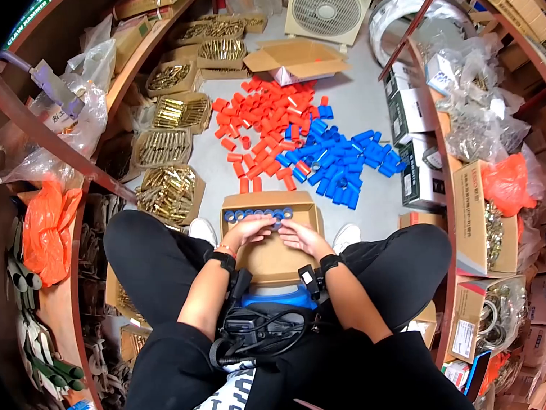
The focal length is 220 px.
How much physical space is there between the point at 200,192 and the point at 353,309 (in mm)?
573

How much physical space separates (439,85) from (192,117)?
2.891ft

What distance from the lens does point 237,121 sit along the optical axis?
0.77 metres

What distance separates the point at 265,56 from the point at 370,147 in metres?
0.54

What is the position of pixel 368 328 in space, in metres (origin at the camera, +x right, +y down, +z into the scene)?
(0.131, 0.175, 0.257)

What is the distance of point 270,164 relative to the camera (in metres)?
0.74

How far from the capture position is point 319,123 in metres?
0.78

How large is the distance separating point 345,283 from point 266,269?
0.35 metres

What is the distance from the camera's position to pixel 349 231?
0.67 metres

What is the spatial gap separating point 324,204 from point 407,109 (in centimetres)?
52.5

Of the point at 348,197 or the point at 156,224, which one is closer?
the point at 156,224

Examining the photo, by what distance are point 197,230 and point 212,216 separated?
0.08 metres

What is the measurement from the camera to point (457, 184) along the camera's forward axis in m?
0.42

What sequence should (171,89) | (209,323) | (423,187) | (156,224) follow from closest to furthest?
1. (209,323)
2. (156,224)
3. (423,187)
4. (171,89)

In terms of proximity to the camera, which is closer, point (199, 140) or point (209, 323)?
point (209, 323)

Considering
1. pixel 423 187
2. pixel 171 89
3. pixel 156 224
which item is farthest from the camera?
pixel 171 89

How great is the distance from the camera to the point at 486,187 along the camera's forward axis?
0.34 metres

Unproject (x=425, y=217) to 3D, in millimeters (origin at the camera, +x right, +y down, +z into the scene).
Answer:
(506, 38, 613)

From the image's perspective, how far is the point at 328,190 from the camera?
0.73 m

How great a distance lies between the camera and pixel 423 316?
0.44 metres

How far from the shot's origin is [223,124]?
0.76 meters

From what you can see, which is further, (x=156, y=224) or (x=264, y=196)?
(x=264, y=196)

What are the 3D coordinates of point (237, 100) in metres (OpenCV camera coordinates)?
(-0.145, -0.401, 0.780)
